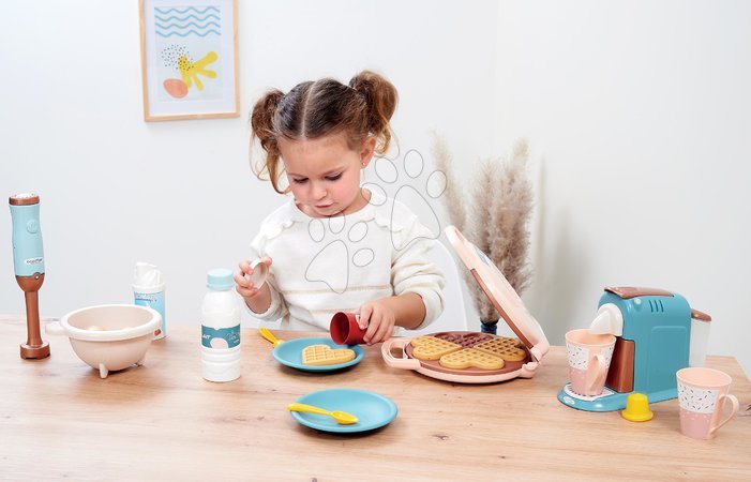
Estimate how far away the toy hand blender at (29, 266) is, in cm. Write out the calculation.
Endpoints: (24, 194), (35, 359)
Physical span: about 29.5 cm
Span in the image = sqrt((35 - 24)^2 + (359 - 194)^2) = 165 px
Focal length: about 740 px
Distance from the camera = focal length * physical span / span in the image = 740 * 29.5 / 165 = 132.3 cm
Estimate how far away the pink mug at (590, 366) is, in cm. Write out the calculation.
Endpoints: (586, 328), (586, 396)
Physical span: about 10.3 cm
Span in the image = 396 - 328 = 68 px
Distance from the camera = focal length * physical span / span in the image = 740 * 10.3 / 68 = 112.1 cm
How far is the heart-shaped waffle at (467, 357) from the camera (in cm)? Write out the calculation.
Endpoints: (439, 359), (504, 360)
Physical span: about 10.7 cm
Span in the image = sqrt((504 - 439)^2 + (360 - 359)^2) = 65 px
Distance from the camera = focal length * physical span / span in the image = 740 * 10.7 / 65 = 121.8 cm
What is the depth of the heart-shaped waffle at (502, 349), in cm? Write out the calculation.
Endpoints: (471, 347), (526, 358)
Physical span: about 9.8 cm
Span in the image = sqrt((526 - 471)^2 + (358 - 347)^2) = 56 px
Distance from the camera = focal length * physical span / span in the image = 740 * 9.8 / 56 = 129.5 cm
